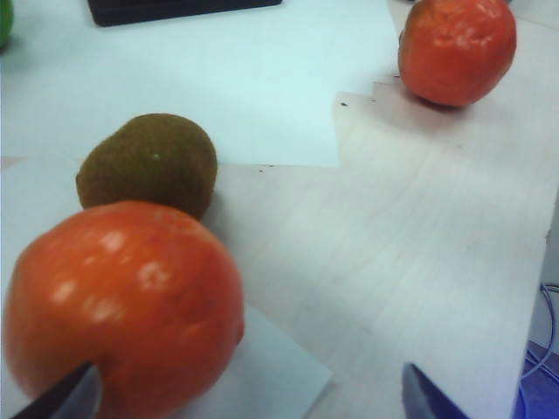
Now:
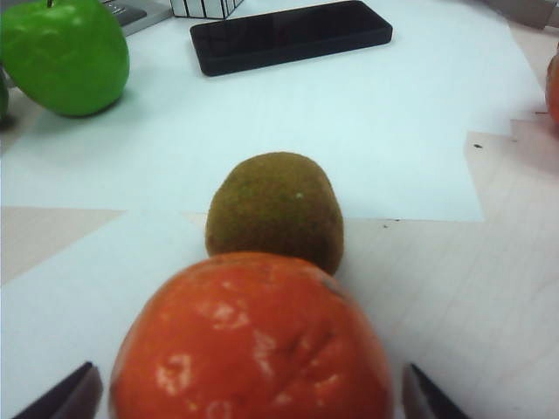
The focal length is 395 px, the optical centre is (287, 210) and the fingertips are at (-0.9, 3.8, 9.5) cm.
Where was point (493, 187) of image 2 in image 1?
[351, 138]
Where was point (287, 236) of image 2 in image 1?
[155, 189]
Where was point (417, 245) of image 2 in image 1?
[284, 186]
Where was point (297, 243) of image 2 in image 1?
[165, 193]
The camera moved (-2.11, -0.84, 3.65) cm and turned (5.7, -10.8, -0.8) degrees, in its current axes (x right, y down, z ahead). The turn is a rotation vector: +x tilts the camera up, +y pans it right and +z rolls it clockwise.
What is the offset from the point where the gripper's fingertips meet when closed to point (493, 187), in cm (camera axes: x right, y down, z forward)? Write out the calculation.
In image 1: (351, 138)
Lens distortion: small
With the camera's turn undone = (351, 138) rotated by (-5.7, 10.8, 0.8) degrees = (430, 177)
Parallax in x = 430 - 493 = -63 px
Pixels from centre = 430 - 287 = 143 px
Depth = (focal length * move right - pixels from centre * move ahead) / parallax = (395 * (-2.11) - 143 * 3.65) / (-63) = (-833.45 - 521.95) / (-63) = -1355.4 / (-63) = 21.5 cm
Right of the camera = (x - centre x) * depth / focal length = (493 - 287) * 21.5 / 395 = 11.2 cm
Down from the camera = (y - centre y) * depth / focal length = (187 - 210) * 21.5 / 395 = -1.3 cm
Offset = (right, down, depth) - fingertips = (11.2, -1.3, 21.5) - (-0.9, 3.8, 9.5) = (12.1, -5.1, 12.0) cm
Would the fingertips close on that exact spot? no
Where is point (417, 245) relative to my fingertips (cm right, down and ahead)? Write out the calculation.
In image 1: (284, 186)
Lens distortion: small
With the camera's turn undone = (284, 186) rotated by (-5.7, 10.8, 0.8) degrees = (359, 226)
Parallax in x = 359 - 417 = -58 px
Pixels from centre = 359 - 287 = 72 px
Depth = (focal length * move right - pixels from centre * move ahead) / parallax = (395 * (-2.11) - 72 * 3.65) / (-58) = (-833.45 - 262.8) / (-58) = -1096.25 / (-58) = 18.9 cm
Right of the camera = (x - centre x) * depth / focal length = (417 - 287) * 18.9 / 395 = 6.2 cm
Down from the camera = (y - centre y) * depth / focal length = (245 - 210) * 18.9 / 395 = 1.7 cm
Offset = (right, down, depth) - fingertips = (6.2, 1.7, 18.9) - (-0.9, 3.8, 9.5) = (7.1, -2.1, 9.4) cm
Would the fingertips close on that exact spot? no
